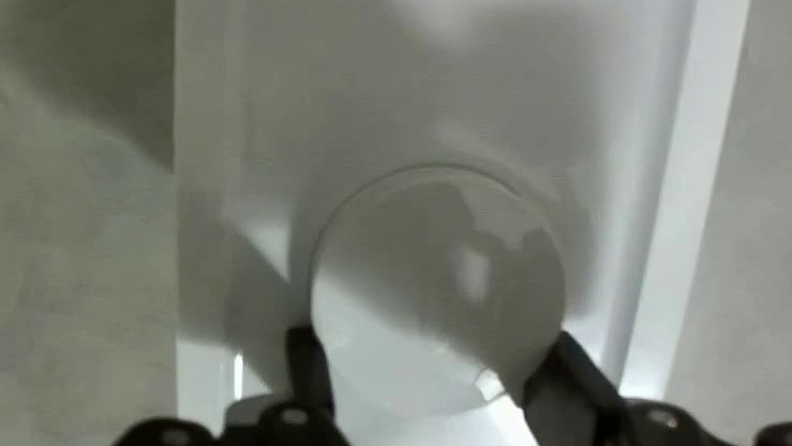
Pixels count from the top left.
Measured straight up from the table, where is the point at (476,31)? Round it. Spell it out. Eighteen centimetres.
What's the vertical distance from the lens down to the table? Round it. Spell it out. Thirty-four centimetres.
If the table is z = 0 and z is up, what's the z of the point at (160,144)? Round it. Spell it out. Zero centimetres.
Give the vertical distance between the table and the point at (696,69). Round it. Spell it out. Seventeen centimetres.
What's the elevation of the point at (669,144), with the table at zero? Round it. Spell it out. Seventeen centimetres.
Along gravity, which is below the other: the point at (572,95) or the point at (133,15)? The point at (133,15).
